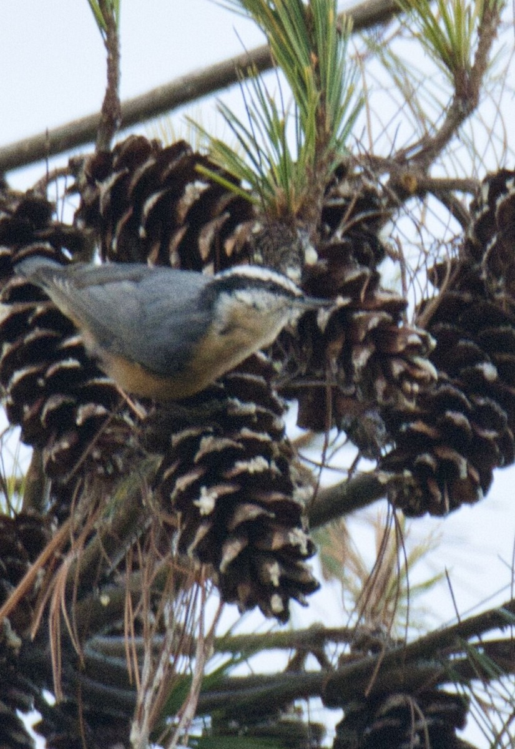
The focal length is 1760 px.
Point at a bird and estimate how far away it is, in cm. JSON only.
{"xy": [170, 318], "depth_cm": 67.2}
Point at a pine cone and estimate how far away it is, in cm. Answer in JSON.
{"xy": [241, 493], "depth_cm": 57.9}
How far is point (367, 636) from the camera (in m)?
0.656
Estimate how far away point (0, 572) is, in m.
0.660
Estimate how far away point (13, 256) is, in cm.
64.6
